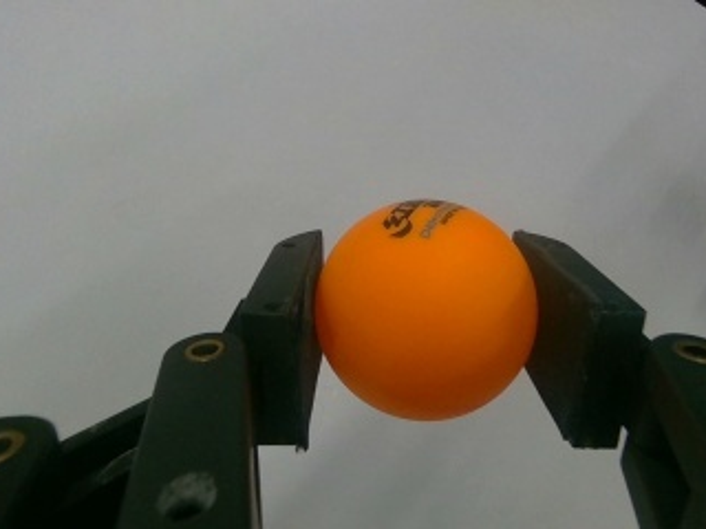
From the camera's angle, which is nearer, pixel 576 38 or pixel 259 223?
pixel 259 223

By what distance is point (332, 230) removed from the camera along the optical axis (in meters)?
0.223

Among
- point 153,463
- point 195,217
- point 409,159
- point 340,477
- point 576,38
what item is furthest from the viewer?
point 576,38

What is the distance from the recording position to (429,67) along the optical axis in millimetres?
276

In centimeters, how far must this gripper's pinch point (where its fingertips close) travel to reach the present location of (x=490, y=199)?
15.0

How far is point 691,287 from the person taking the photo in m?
0.244

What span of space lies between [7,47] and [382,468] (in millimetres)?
259

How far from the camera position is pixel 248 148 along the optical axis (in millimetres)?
233

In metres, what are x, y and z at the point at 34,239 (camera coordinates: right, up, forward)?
(-0.130, 0.010, 0.199)

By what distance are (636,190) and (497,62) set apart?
111 millimetres

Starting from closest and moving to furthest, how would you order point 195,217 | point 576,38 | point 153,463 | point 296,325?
point 153,463 < point 296,325 < point 195,217 < point 576,38

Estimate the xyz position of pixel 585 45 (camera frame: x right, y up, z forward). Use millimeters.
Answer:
(153, 144, 308)

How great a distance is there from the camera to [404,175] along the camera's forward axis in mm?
242

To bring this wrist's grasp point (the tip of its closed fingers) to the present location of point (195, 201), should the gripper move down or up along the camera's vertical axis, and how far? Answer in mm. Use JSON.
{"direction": "up", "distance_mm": 30}

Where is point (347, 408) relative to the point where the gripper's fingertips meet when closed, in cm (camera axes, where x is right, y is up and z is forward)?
(-1.6, -5.6, 8.0)

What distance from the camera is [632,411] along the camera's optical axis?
0.242 feet

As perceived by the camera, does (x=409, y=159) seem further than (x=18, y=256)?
Yes

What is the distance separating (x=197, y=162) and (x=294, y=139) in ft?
0.157

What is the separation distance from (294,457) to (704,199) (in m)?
0.269

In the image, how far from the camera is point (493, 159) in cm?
25.6

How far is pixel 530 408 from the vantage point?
20.3cm

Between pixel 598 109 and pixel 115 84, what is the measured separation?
270mm

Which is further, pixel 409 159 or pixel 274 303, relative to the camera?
pixel 409 159

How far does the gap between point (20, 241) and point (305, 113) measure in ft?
0.457

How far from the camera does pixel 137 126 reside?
22.8cm

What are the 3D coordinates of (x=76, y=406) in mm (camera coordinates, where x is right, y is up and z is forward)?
(-101, -52, 176)

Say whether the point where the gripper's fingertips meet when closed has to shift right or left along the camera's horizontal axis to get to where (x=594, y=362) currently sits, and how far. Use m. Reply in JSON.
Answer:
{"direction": "right", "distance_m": 0.024}
